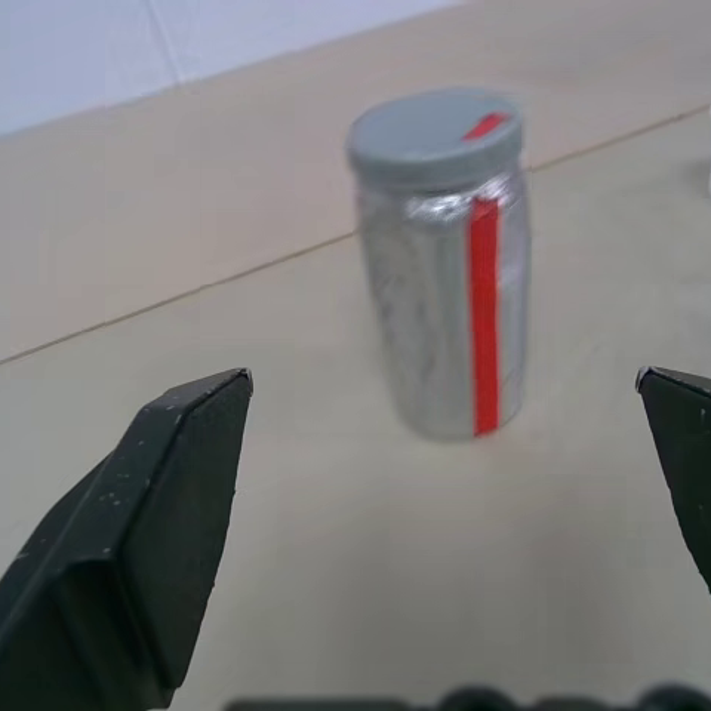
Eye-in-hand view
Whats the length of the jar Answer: 0.119 metres
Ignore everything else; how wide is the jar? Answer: 0.055 metres
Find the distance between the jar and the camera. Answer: 0.185 metres
